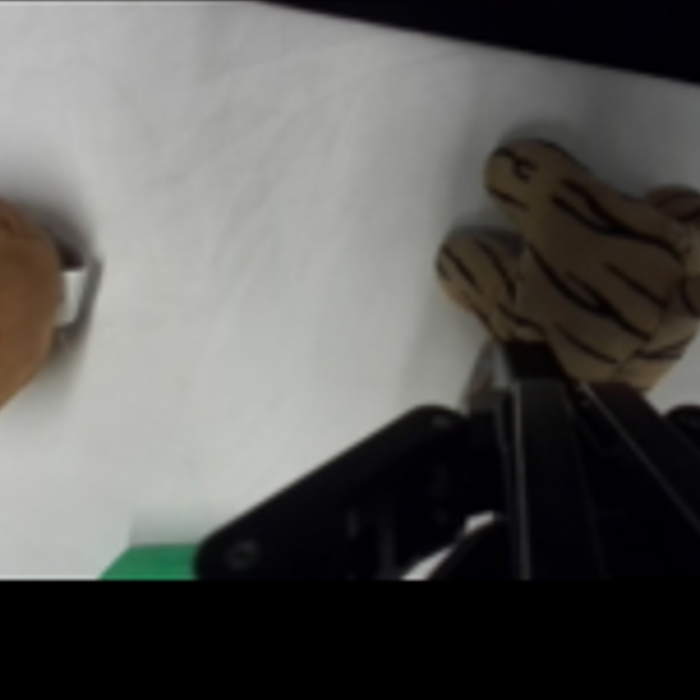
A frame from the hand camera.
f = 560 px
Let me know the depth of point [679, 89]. About 0.192m.
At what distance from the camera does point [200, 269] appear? About 0.257m.
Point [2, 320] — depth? About 0.226m.
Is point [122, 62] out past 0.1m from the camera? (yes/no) Yes.
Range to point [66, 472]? About 0.302m.
